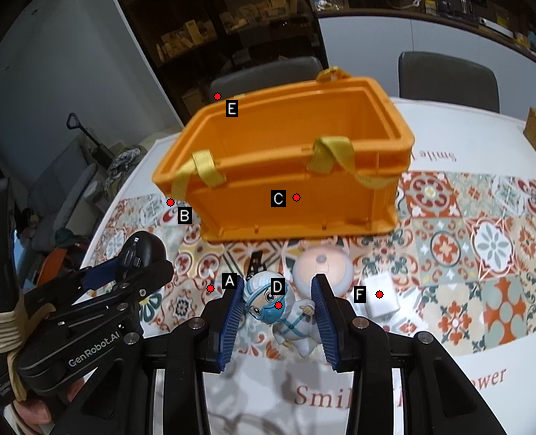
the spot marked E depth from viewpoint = 63 cm
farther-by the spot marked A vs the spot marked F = 9 cm
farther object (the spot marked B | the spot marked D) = The spot marked B
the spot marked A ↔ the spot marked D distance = 22 cm
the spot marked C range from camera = 25 cm
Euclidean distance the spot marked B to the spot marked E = 40 cm
